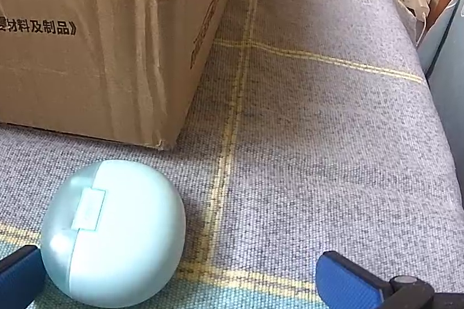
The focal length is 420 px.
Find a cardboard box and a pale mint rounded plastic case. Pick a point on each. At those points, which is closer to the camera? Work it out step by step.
Cardboard box: at (53, 55), depth: about 15.2 cm
Pale mint rounded plastic case: at (116, 220), depth: about 12.5 cm
Depths: 12.5 < 15.2
Closer: pale mint rounded plastic case
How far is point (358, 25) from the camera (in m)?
0.277
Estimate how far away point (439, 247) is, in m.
0.156
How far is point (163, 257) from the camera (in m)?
0.125
